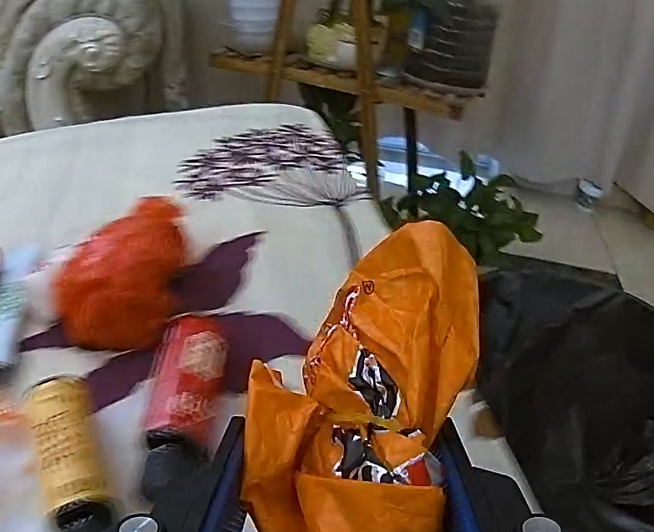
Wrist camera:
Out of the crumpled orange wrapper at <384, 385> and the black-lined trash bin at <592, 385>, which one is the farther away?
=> The black-lined trash bin.
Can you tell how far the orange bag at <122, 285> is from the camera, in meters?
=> 0.184 meters.
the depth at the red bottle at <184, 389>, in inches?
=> 6.3 inches.
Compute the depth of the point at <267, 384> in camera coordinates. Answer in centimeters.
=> 10.9 centimeters.
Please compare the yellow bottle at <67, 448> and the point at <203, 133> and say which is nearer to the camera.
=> The yellow bottle at <67, 448>.
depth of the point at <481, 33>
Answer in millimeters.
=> 846 millimeters.
